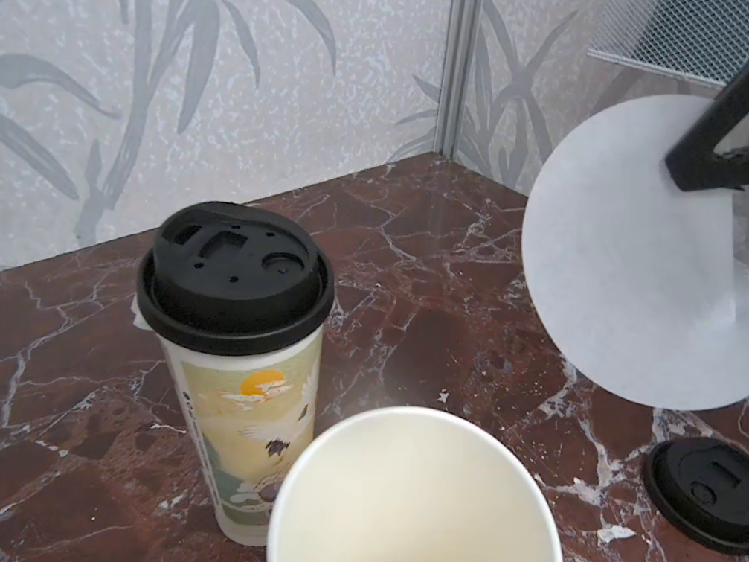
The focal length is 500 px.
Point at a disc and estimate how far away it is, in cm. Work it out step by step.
Location: (656, 318)
Endpoints: (594, 116), (683, 408)
Apparent size = √((683 − 594)² + (408 − 116)²) = 305 px
Physical size ≈ 10.7 cm
Depth = focal length × physical size ÷ apparent size = 500 × 10.7 ÷ 305 = 17.5 cm
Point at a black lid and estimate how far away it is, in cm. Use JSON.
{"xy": [234, 271], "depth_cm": 21.8}
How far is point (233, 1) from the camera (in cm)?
58.1
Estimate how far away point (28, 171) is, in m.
0.514
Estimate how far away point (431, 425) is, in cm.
18.2
